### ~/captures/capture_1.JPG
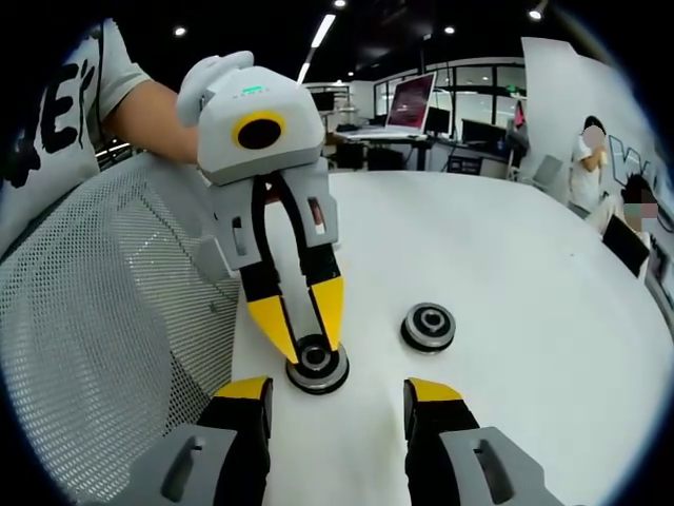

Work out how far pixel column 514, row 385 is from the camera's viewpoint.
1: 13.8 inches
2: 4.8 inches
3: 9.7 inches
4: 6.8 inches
2

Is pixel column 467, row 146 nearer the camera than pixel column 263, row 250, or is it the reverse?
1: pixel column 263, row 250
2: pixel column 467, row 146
1

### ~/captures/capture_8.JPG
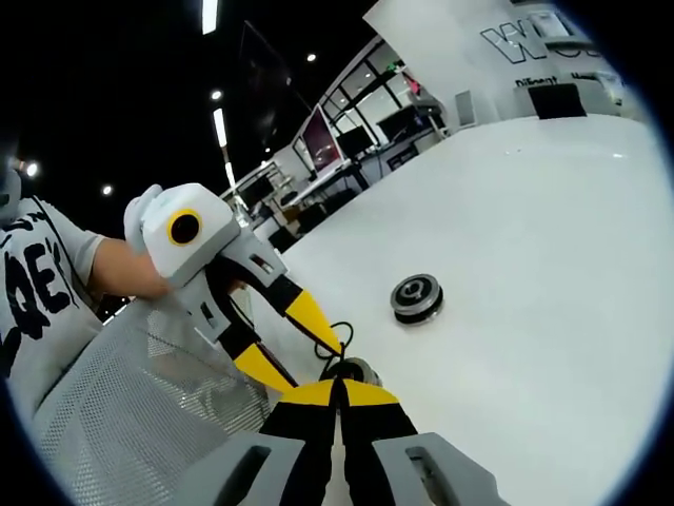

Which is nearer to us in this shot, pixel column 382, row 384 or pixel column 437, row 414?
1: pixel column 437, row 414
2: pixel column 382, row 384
1

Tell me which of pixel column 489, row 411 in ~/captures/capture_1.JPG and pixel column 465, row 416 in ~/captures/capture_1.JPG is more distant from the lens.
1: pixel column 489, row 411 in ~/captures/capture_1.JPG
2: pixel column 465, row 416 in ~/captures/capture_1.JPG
1

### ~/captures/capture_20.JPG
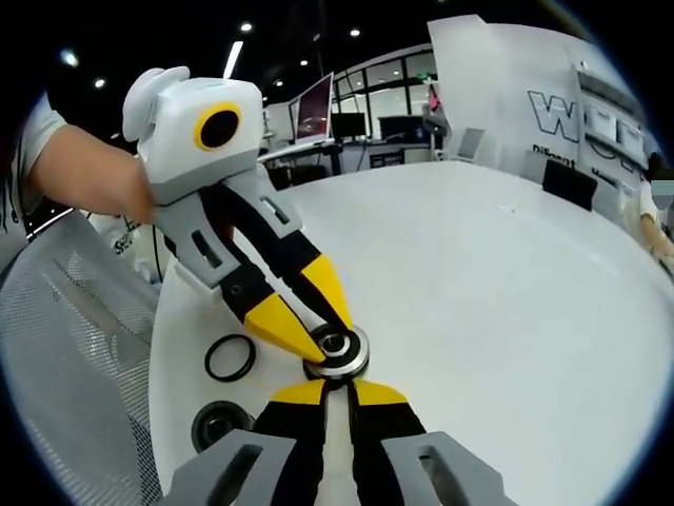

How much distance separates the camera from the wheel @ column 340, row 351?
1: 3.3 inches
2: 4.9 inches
2

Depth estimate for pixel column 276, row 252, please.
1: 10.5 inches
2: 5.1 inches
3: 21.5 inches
2

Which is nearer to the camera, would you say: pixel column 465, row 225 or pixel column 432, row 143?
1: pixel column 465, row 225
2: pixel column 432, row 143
1

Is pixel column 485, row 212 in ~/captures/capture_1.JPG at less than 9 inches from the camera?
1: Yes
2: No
2

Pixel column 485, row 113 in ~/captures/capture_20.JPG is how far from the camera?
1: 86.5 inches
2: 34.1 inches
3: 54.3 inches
3

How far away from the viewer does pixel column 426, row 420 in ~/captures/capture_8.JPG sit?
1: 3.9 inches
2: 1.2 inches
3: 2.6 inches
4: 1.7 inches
1

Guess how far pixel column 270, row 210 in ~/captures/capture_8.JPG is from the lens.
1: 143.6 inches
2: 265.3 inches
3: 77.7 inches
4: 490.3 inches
1

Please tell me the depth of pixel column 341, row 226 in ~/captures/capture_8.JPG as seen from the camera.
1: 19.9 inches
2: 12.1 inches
1

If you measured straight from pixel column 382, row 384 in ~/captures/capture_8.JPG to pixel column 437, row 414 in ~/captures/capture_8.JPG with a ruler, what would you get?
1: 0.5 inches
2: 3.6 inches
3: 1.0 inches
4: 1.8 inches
4

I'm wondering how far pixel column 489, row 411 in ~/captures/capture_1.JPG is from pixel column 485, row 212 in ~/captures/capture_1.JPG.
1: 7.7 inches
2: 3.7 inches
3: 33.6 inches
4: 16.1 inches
4

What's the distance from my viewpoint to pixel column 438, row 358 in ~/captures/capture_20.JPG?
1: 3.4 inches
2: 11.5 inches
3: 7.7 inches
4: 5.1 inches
4

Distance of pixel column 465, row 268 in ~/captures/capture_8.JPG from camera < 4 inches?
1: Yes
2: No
2

